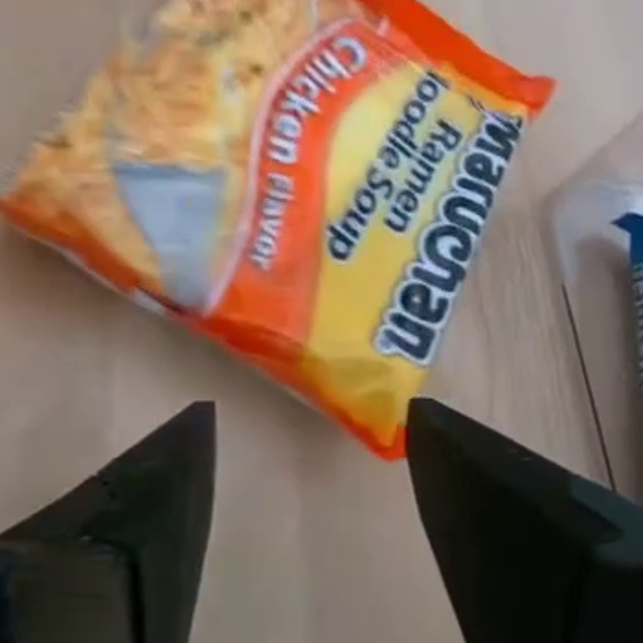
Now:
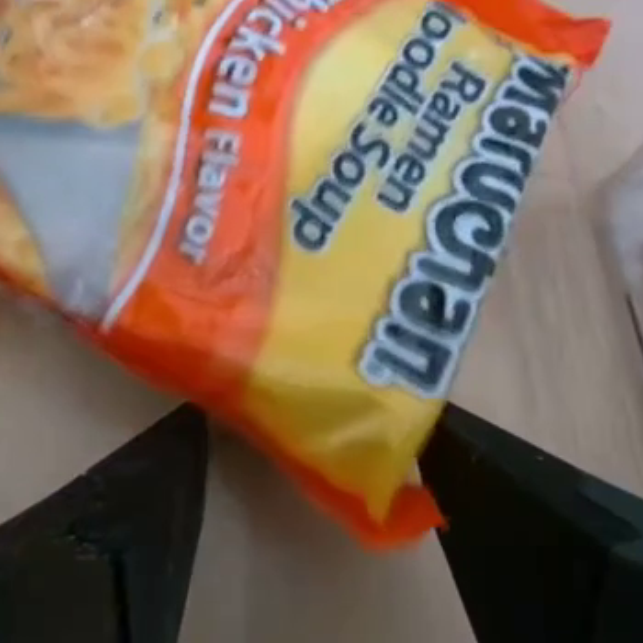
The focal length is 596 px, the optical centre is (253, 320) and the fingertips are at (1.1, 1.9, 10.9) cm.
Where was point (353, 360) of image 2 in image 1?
[370, 338]
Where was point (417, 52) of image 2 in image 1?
[414, 111]
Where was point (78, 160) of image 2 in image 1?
[180, 195]
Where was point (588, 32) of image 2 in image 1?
[538, 86]
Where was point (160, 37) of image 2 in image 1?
[231, 100]
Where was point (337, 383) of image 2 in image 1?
[360, 354]
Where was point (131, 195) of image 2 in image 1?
[217, 221]
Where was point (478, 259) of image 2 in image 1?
[454, 269]
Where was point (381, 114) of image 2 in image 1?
[388, 160]
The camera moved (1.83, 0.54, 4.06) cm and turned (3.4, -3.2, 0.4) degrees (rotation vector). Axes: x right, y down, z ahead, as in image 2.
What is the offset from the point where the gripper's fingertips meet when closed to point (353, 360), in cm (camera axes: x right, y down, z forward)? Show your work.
In image 1: (370, 338)
Lens distortion: small
With the camera's turn undone = (370, 338) rotated by (-3.4, 3.2, -0.4) degrees = (406, 373)
Shift in x = 406 − 353 = 53 px
Pixels from centre = 406 − 253 = 153 px
Depth = (focal length × move right − pixels from centre × move ahead) ÷ shift = (596 × 1.83 − 153 × 4.06) ÷ 53 = (1090.68 − 621.18) ÷ 53 = 469.5 ÷ 53 = 8.9 cm
Right of the camera = (x − centre x) × depth ÷ focal length = (353 − 253) × 8.9 ÷ 596 = 1.5 cm
Down from the camera = (y − centre y) × depth ÷ focal length = (360 − 320) × 8.9 ÷ 596 = 0.6 cm
Offset = (right, down, depth) − fingertips = (1.5, 0.6, 8.9) − (1.1, 1.9, 10.9) = (0.4, -1.3, -2.0) cm
Between the fingers? no
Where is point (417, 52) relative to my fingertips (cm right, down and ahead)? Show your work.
In image 1: (414, 111)
Lens distortion: small
With the camera's turn undone = (414, 111) rotated by (-3.4, 3.2, -0.4) degrees = (446, 146)
Shift in y = 146 − 52 = 94 px
Pixels from centre = 146 − 320 = -174 px
Depth = (focal length × move down − pixels from centre × move ahead) ÷ shift = (596 × 0.54 − (-174) × 4.06) ÷ 94 = (321.84 − (-706.44)) ÷ 94 = 1028.28 ÷ 94 = 10.9 cm
Right of the camera = (x − centre x) × depth ÷ focal length = (417 − 253) × 10.9 ÷ 596 = 3.0 cm
Down from the camera = (y − centre y) × depth ÷ focal length = (52 − 320) × 10.9 ÷ 596 = -4.9 cm
Offset = (right, down, depth) − fingertips = (3.0, -4.9, 10.9) − (1.1, 1.9, 10.9) = (1.9, -6.8, 0.0) cm
Between the fingers? no
